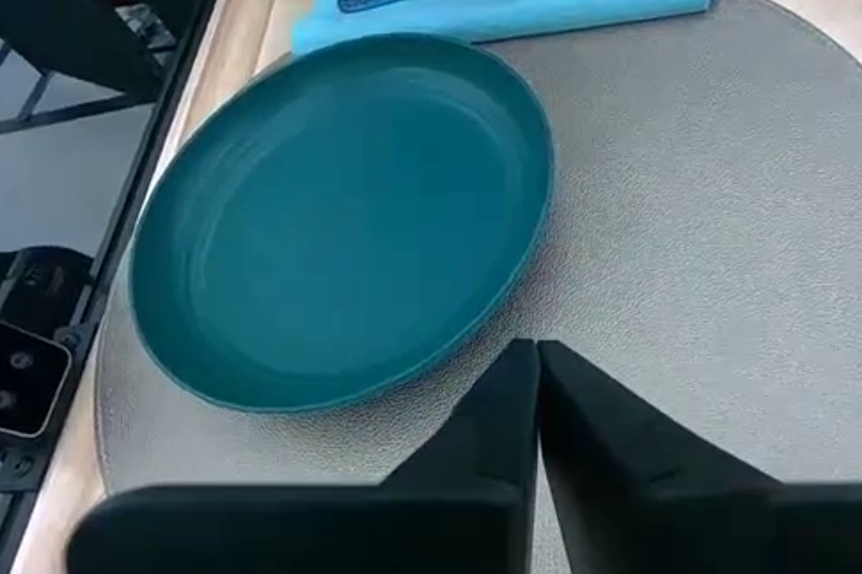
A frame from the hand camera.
Is the separation between the thin green handle and the tool tip below 20cm? Answer in JSON. Answer: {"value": false}
right of the claw: the round teal plate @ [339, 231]? Answer in JSON. Answer: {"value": false}
Along the tool's pointing axis, how far past the tip is the round teal plate in cm? A rough figure will do. Answer in JSON. Answer: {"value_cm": 16}
